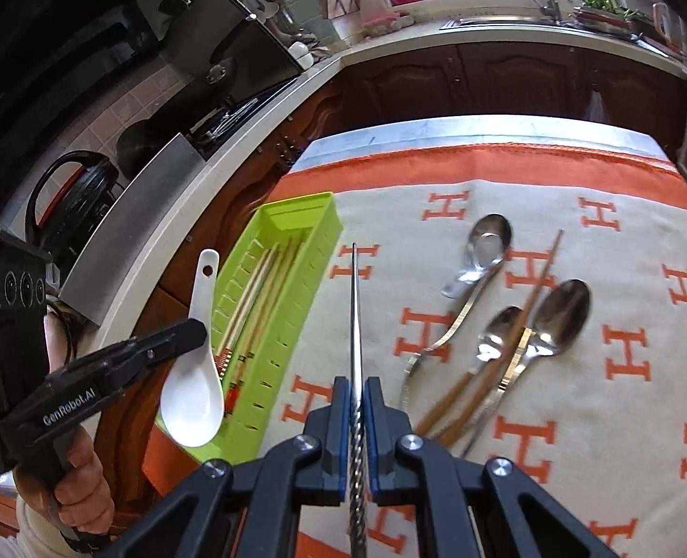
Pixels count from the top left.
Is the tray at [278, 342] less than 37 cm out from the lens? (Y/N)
Y
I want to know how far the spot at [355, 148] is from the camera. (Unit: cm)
46.8 cm
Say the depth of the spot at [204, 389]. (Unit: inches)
7.0 in
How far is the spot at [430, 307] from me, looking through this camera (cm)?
23.8 cm
